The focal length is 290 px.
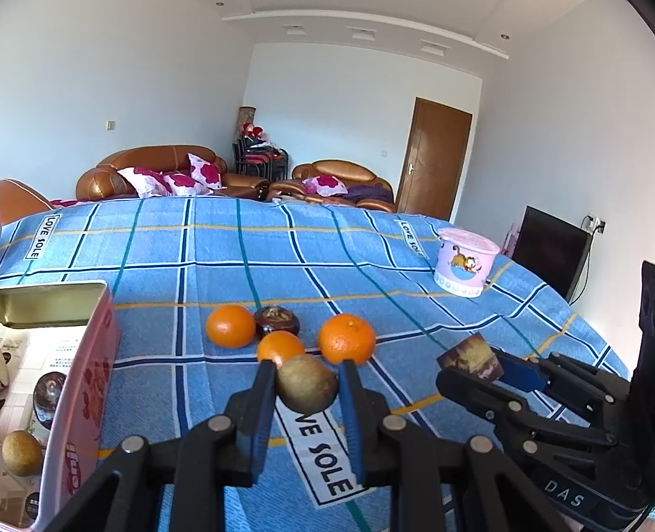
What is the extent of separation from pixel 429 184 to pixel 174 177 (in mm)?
3422

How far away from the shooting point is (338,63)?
141.96 inches

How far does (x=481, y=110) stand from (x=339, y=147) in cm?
227.7

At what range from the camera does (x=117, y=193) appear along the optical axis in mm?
1771

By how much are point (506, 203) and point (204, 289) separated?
139.00 inches

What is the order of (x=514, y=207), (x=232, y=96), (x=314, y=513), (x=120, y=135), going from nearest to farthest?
(x=314, y=513)
(x=120, y=135)
(x=514, y=207)
(x=232, y=96)

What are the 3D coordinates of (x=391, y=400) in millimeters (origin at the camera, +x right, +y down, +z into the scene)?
(49, 98, 194)

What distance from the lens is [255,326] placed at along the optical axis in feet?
0.73

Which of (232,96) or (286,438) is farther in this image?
(232,96)

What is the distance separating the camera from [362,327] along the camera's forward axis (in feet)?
0.74

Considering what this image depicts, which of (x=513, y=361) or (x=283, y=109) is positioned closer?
(x=513, y=361)

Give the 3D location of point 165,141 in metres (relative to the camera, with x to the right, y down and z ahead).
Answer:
(-1.757, -1.451, 2.663)

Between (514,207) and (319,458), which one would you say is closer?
(319,458)

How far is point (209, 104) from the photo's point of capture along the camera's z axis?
318.9cm

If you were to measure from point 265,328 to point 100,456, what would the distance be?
161mm

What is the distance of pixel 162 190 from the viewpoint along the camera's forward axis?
195.0 cm

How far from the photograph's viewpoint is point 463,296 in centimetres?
40.9

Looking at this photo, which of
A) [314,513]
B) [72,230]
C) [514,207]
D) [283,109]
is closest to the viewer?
[314,513]

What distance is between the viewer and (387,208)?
3.37 m

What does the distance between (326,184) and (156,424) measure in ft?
11.41

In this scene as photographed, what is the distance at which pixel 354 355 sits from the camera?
211 millimetres

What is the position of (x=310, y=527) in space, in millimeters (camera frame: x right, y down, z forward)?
(-5, 126, 98)

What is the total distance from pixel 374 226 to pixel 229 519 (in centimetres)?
47.4
